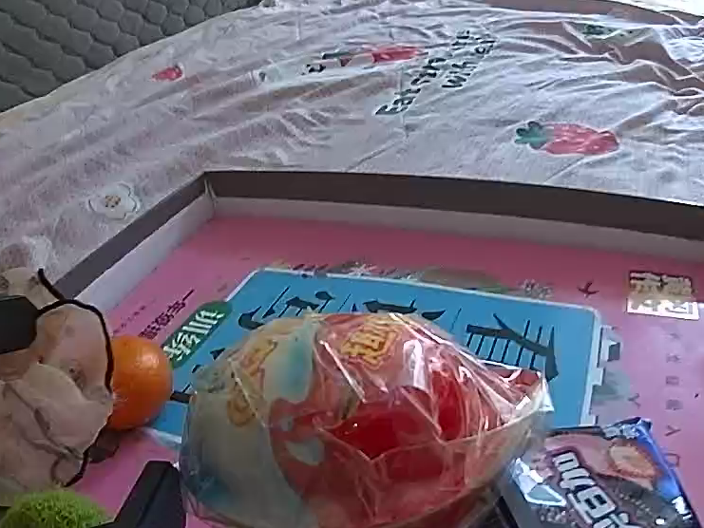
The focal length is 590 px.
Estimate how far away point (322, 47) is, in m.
0.61
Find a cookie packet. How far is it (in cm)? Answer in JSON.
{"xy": [629, 502], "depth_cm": 12.6}
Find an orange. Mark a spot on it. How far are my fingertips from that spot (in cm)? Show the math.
Where the fingertips would meet: at (333, 482), depth: about 12.9 cm
Orange: at (140, 384), depth: about 20.6 cm
Forward = object depth - fingertip depth = 20.6 - 12.9 = 7.7 cm
Right of the fingertips: about -7.0 cm
Down from the fingertips: about -1.4 cm
Straight-line distance = sqrt(forward^2 + right^2 + down^2) = sqrt(7.7^2 + (-7.0)^2 + (-1.4)^2) = 10.5 cm
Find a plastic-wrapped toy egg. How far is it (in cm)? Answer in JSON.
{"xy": [363, 426], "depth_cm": 8.9}
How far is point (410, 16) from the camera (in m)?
0.69
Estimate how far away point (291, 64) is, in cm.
56.6
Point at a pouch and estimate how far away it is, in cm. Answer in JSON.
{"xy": [2, 426], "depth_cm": 15.1}
